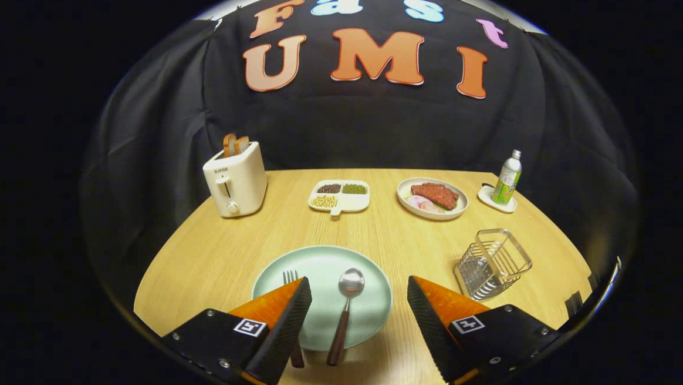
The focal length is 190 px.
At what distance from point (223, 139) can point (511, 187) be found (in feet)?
3.685

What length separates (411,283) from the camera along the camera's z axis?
13.1 cm

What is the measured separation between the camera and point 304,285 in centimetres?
13.0

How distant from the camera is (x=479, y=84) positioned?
1.651 feet

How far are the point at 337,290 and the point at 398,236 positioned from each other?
0.180 metres

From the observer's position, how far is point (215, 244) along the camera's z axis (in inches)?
13.23

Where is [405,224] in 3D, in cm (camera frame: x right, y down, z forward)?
(13.9, 8.0, 39.6)

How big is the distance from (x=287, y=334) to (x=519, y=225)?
568 millimetres

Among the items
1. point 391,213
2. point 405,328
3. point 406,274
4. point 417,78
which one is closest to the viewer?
point 405,328

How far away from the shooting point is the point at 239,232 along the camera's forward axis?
37.8cm

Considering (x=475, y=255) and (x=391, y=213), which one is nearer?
(x=475, y=255)

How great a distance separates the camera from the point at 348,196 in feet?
1.596

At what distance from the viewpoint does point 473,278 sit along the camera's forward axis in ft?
0.703

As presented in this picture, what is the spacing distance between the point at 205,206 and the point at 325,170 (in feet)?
1.460

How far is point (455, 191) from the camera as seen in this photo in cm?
48.3

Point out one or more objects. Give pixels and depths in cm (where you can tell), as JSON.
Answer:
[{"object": "spoon", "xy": [346, 310], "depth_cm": 21.1}, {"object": "pale green plate", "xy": [369, 274], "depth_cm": 26.5}, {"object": "cream toaster", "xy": [236, 180], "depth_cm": 38.8}, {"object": "fork", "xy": [290, 275], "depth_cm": 26.8}, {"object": "bottle", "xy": [508, 178], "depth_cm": 37.8}, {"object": "wire cutlery holder", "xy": [493, 264]}]

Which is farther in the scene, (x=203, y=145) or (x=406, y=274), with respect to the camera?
(x=203, y=145)

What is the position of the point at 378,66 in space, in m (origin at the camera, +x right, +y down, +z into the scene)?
(0.116, -0.522, 0.536)
